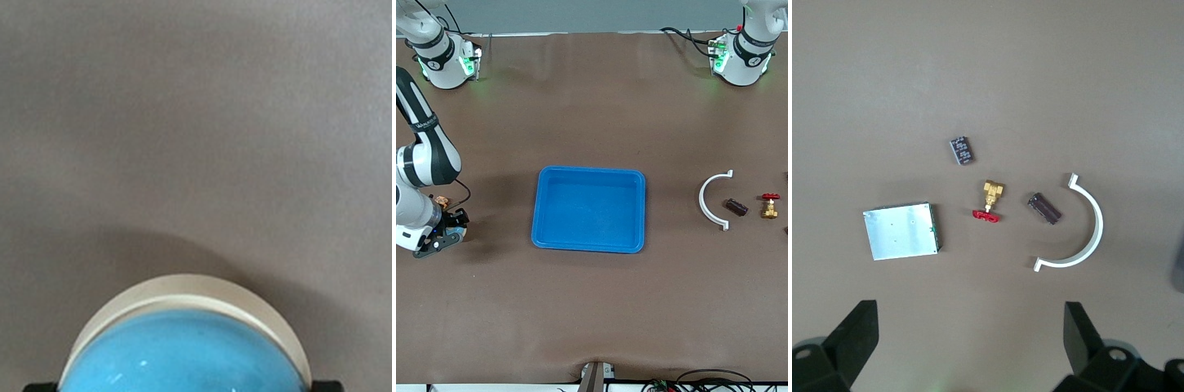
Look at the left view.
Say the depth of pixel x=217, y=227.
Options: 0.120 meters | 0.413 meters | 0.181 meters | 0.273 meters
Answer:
0.181 meters
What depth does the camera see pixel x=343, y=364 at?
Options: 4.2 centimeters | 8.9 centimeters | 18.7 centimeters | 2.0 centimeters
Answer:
18.7 centimeters
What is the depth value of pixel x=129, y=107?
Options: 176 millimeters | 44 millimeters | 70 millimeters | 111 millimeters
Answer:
176 millimeters
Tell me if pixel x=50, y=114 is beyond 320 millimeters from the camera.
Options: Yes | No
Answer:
No
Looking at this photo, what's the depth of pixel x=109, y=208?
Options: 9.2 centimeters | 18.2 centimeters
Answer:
18.2 centimeters
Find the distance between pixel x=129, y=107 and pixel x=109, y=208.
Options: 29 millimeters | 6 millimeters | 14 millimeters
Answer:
29 millimeters
